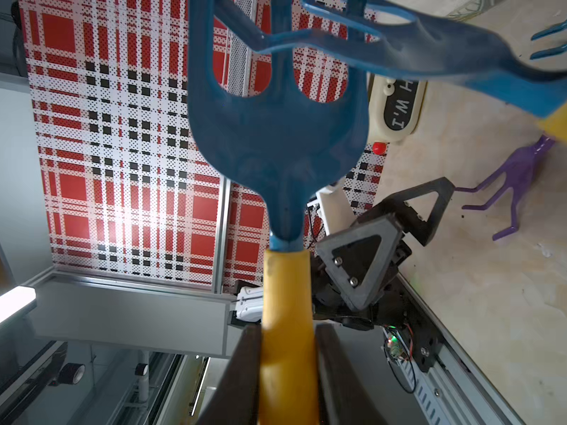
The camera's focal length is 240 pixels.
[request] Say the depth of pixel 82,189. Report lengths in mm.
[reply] That's 724 millimetres.
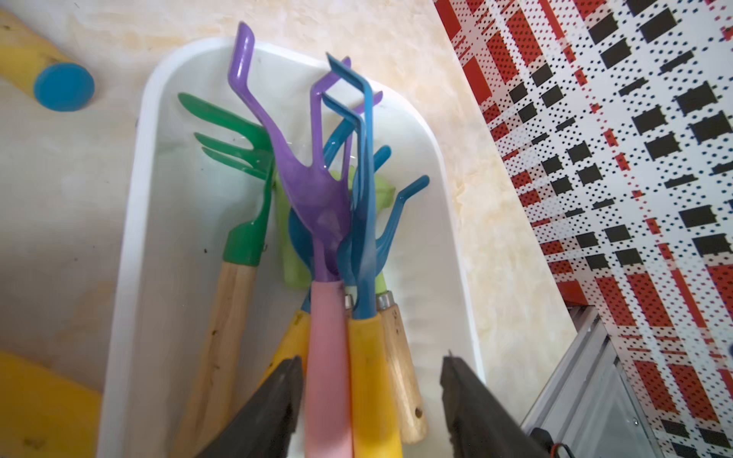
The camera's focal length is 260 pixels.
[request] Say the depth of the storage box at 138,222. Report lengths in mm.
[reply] That's 89 millimetres.
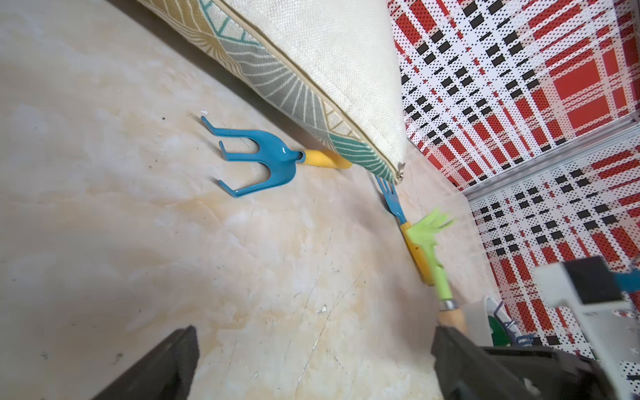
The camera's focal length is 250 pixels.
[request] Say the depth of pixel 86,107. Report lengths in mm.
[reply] That's 181 millimetres.
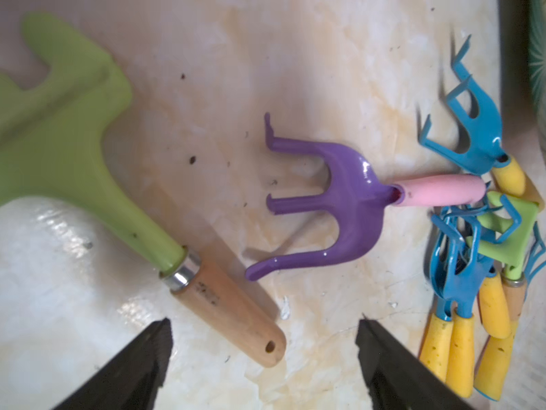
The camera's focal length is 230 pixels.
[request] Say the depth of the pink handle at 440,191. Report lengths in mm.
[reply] That's 183 millimetres.
